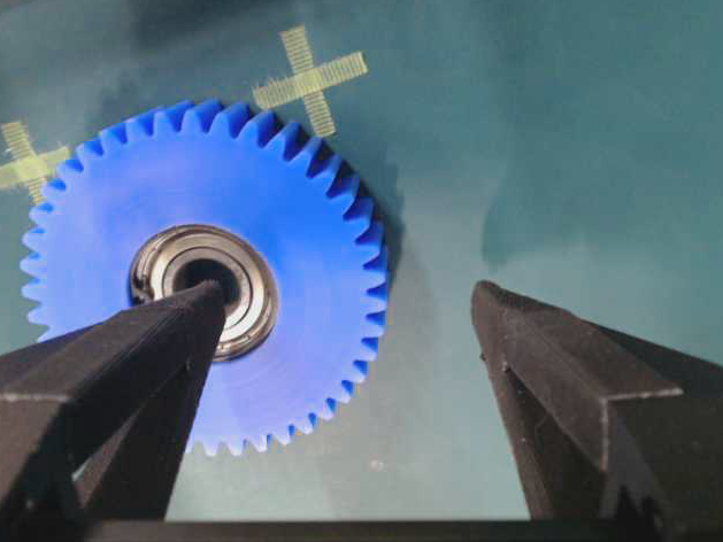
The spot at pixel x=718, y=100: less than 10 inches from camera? yes
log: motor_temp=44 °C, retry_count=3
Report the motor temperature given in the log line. 44 °C
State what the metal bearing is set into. The metal bearing is set into the center of the blue gear.
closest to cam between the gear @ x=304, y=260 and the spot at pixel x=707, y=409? the spot at pixel x=707, y=409
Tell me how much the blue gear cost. I can't tell the gear's price from a photo.
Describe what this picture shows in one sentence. A blue toothed gear with a metal bearing in its center lies on a dark green surface near yellow tape crosses, with two dark gripper fingers in the foreground.
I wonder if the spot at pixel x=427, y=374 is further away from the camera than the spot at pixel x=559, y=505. yes
